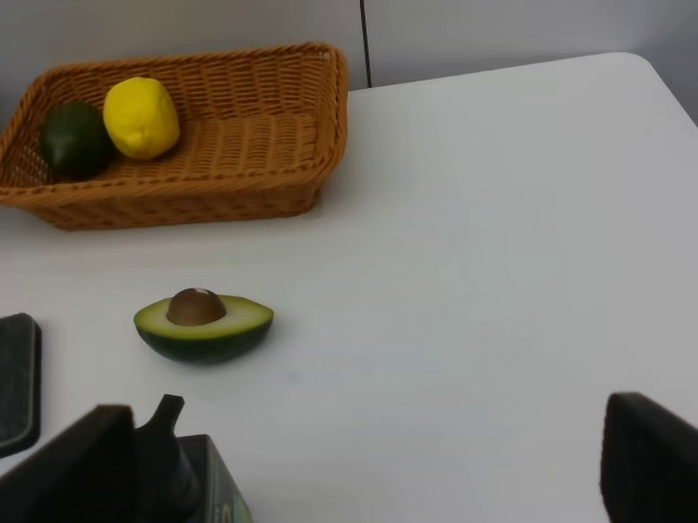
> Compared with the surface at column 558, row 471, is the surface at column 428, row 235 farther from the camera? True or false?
True
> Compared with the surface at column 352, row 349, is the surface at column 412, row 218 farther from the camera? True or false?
True
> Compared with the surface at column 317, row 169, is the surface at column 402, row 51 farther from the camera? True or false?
True
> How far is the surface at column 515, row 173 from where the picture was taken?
About 563 millimetres
